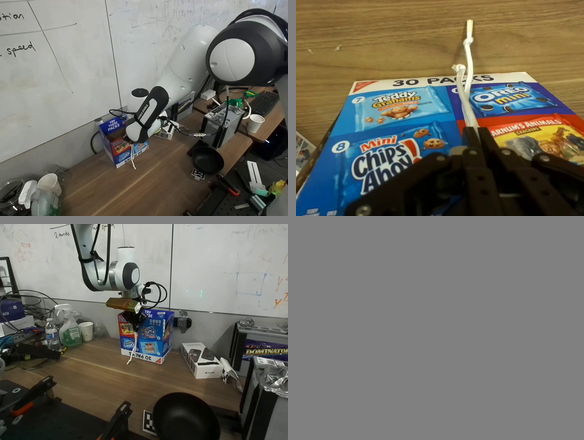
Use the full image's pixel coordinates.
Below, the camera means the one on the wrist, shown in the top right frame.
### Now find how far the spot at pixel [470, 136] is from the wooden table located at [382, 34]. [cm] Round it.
19

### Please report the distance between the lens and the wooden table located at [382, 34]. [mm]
282

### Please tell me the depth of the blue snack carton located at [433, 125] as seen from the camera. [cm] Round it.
20

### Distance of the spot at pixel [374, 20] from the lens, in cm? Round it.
27

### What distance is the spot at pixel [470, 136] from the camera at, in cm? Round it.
15

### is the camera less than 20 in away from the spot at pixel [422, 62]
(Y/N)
Y

